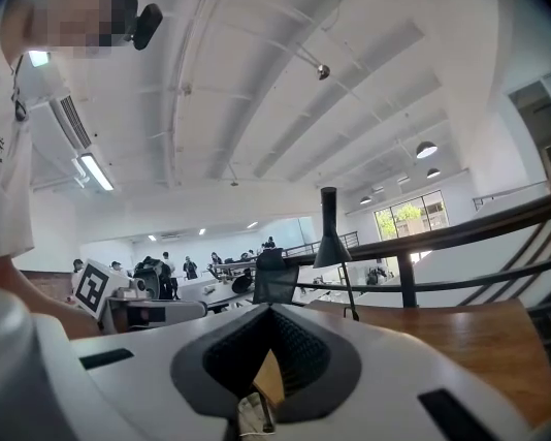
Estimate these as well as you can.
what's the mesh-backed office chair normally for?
It's for sitting on, usually while working at a desk.
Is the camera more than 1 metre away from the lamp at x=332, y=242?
nope
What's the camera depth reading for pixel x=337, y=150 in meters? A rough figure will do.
4.6
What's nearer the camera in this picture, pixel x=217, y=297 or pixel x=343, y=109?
pixel x=217, y=297
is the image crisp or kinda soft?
Fairly soft, with wide-angle distortion.
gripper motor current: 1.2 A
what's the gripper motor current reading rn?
The gripper motor current is 1.2 A.
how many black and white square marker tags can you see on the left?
There is one black and white marker tag.
